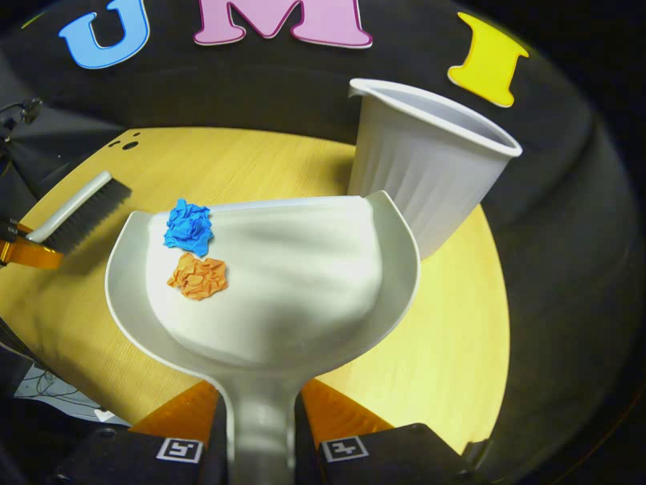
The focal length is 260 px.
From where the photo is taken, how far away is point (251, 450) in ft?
0.204

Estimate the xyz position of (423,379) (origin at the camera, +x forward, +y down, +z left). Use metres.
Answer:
(0.170, 0.118, -0.090)

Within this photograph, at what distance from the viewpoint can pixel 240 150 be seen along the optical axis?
347 mm

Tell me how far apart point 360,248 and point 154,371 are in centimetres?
19.0

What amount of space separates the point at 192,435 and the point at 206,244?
150mm

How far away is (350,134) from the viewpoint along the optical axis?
0.368 meters

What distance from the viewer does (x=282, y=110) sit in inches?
13.56

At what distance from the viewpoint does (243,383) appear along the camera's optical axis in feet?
0.319

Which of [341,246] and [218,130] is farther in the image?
[218,130]

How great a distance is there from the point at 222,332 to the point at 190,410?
0.231ft

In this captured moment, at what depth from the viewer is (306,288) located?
168mm

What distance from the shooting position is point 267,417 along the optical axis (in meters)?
0.081

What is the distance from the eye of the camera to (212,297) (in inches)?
6.17

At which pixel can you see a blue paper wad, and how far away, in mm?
(189,227), 175 mm

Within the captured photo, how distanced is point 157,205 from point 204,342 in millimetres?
207

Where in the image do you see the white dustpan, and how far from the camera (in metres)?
[288,290], 0.166 metres

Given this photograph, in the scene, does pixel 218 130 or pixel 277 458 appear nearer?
pixel 277 458

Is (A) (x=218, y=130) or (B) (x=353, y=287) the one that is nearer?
(B) (x=353, y=287)

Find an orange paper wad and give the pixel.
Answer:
(198,277)

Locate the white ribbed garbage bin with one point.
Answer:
(424, 161)

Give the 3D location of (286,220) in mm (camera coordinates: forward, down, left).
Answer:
(194, -19, 27)
